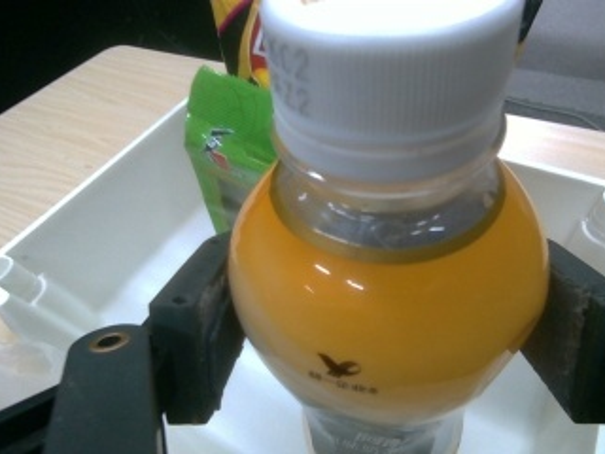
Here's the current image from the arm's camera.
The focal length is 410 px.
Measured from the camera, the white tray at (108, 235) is 28.4 cm away.
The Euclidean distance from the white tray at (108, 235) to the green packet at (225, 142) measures 15.0 cm.
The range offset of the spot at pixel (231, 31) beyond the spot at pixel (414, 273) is 13.0 cm.
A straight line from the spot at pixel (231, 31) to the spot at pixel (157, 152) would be 13.4 cm long.
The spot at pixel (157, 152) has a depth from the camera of 29.8 cm.
